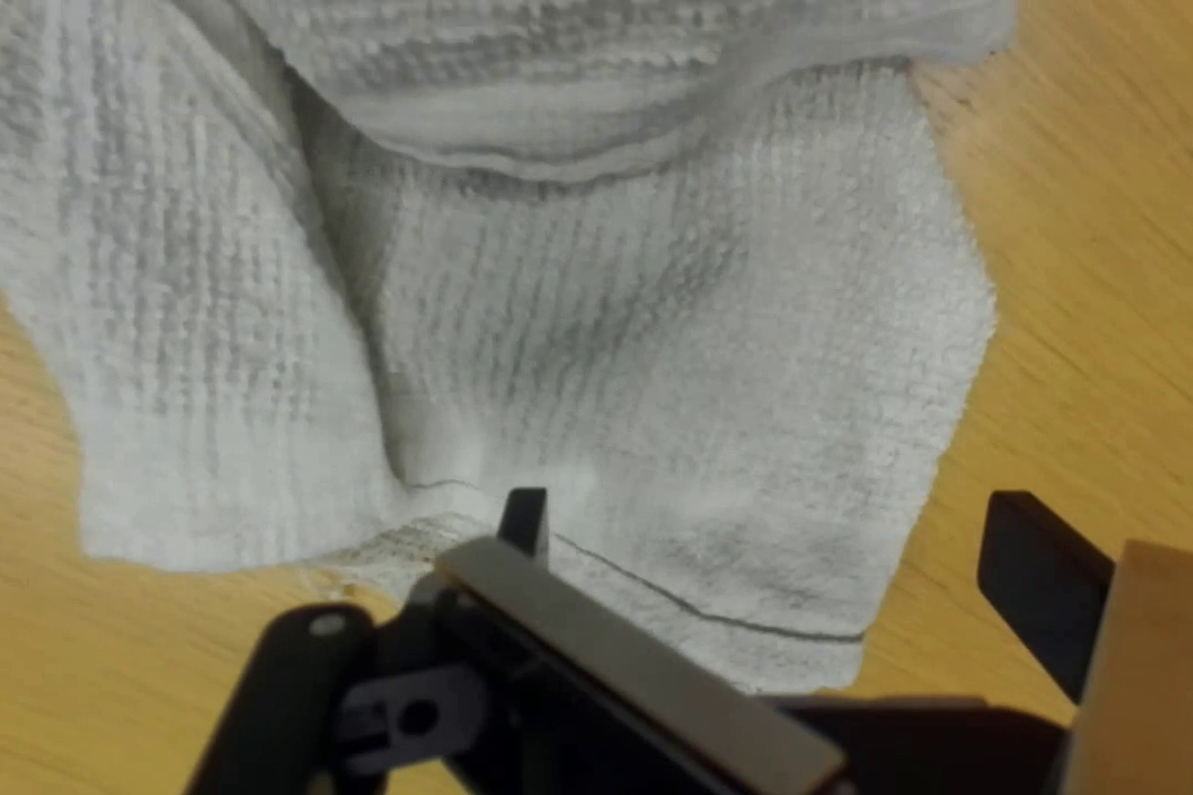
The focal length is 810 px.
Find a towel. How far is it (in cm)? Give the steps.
Pixel: (678, 332)
Endpoints: (36, 345), (985, 345)
Size in pixels = 985 − 36 = 949 px
Physical size ≈ 21.0 cm
Depth = focal length × physical size ÷ size in pixels = 810 × 21.0 ÷ 949 = 17.9 cm
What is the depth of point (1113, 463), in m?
0.228
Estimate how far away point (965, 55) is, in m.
0.179
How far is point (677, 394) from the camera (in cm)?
19.9
